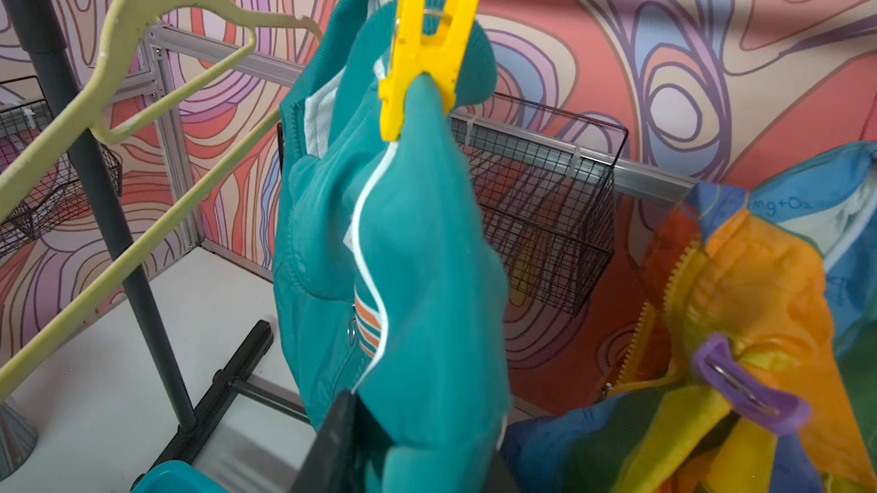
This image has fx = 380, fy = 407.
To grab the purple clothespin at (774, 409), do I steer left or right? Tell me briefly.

Confirmed: right.

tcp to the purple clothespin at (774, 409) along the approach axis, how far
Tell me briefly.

It's 0.5 in.

